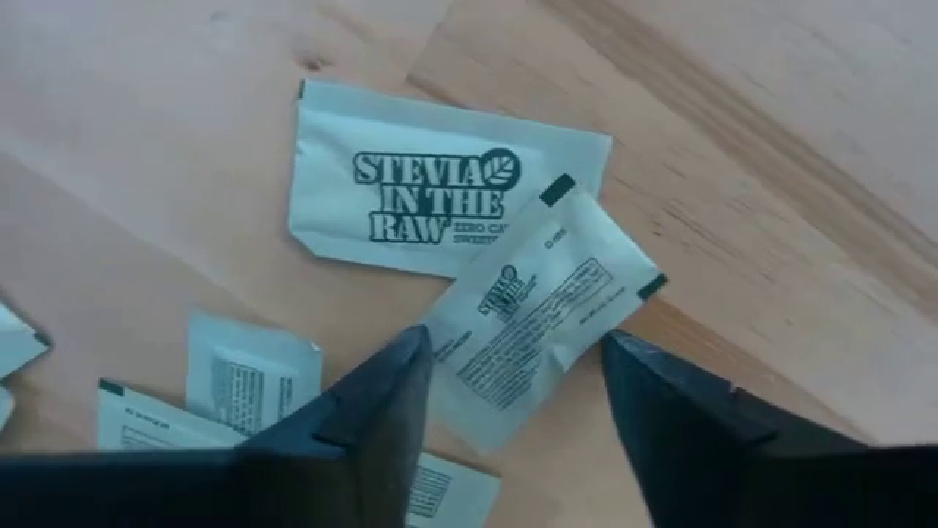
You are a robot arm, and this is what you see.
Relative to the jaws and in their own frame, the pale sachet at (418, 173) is twenty-three millimetres to the left, thirty-nine millimetres up and zero millimetres forward.
